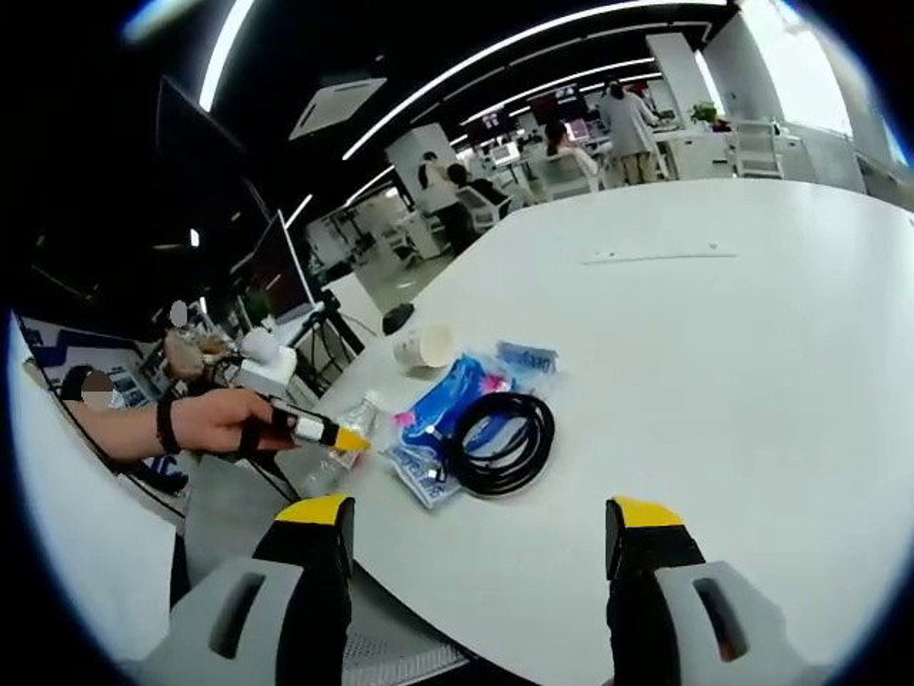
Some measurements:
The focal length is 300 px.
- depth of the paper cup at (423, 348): 44.1 centimetres.
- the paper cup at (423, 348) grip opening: 6.0 centimetres.
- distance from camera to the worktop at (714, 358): 24.0 centimetres.
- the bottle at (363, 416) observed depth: 38.0 centimetres.
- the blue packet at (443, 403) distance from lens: 34.0 centimetres.
